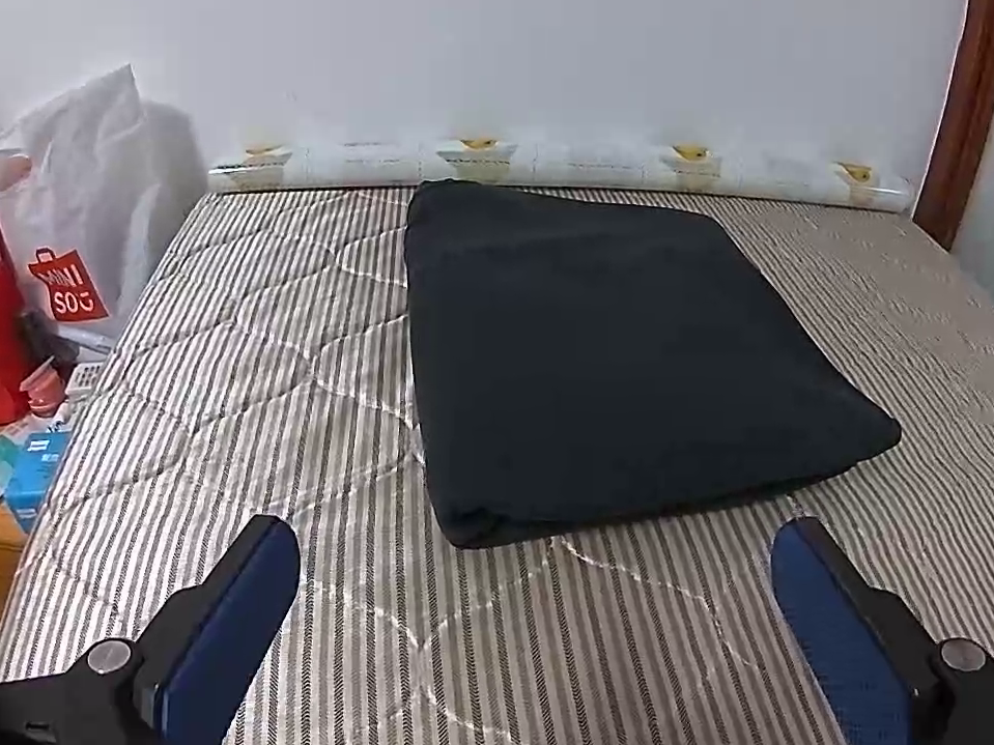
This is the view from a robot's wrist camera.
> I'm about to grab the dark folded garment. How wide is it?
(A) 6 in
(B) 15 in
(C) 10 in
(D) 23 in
C
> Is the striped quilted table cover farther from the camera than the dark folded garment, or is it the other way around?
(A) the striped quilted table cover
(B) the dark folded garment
B
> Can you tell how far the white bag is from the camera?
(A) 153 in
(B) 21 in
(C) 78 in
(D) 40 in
B
